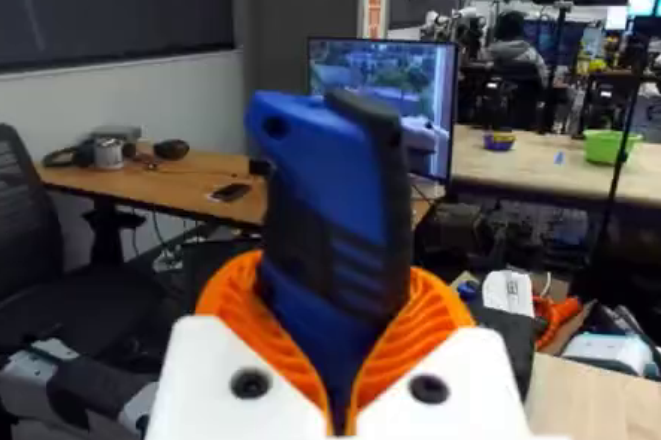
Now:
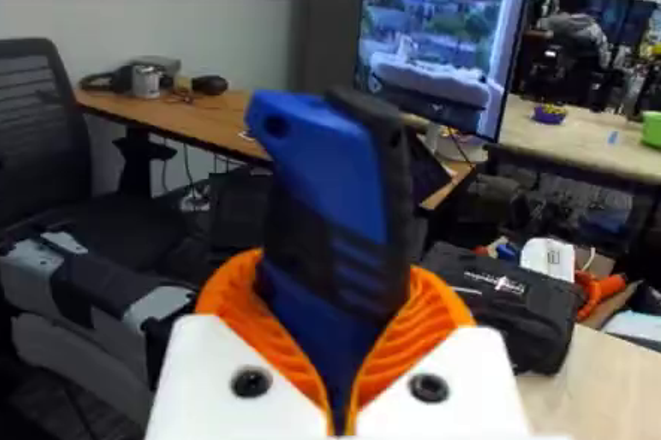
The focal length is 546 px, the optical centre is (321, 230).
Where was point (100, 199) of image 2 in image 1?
[73, 273]
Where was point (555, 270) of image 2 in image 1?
[515, 301]
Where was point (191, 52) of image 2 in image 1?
[150, 121]
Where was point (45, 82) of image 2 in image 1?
[8, 166]
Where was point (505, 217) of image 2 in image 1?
[471, 241]
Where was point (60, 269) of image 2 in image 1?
[55, 376]
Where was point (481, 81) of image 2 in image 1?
[427, 127]
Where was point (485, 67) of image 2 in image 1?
[430, 115]
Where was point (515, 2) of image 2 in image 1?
[448, 54]
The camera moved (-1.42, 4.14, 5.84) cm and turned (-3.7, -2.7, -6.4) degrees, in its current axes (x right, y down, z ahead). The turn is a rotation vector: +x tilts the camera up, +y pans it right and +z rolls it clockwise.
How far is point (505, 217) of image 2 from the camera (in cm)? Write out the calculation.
Match in image 1: (471, 241)
Lens distortion: small
With the camera's turn undone = (471, 241) rotated by (3.7, 2.7, 6.4) degrees = (499, 224)
Disparity in y = 224 - 217 = 7 px, too small to triangulate
Estimated depth ≈ 268.9 cm
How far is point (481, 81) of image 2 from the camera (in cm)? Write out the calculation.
Match in image 1: (427, 127)
Lens distortion: small
With the camera's turn undone = (427, 127) rotated by (3.7, 2.7, 6.4) degrees = (469, 103)
Disparity in y = 103 - 81 = 22 px
Pixels from centre = 103 - 230 = -127 px
Depth = (focal length · move down - pixels from centre · move ahead) / disparity = (546 · 4.14 - (-127) · 5.84) / 22 = (2260.44 - (-741.68)) / 22 = 3002.12 / 22 = 136.5 cm
